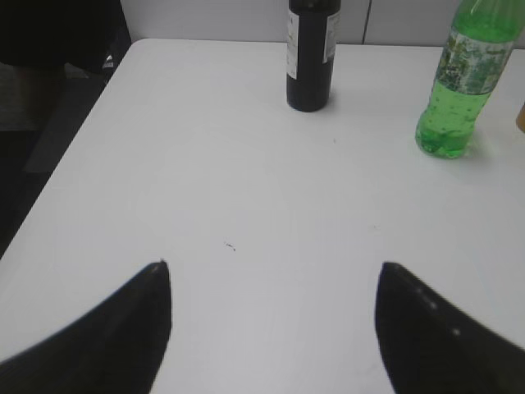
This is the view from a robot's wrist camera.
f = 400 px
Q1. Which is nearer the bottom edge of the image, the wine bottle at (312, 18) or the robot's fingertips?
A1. The robot's fingertips are nearer the bottom of the image than the wine bottle at (312, 18).

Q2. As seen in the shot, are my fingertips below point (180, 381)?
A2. No.

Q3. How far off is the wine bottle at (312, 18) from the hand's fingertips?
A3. Around 0.380 metres to the wine bottle at (312, 18).

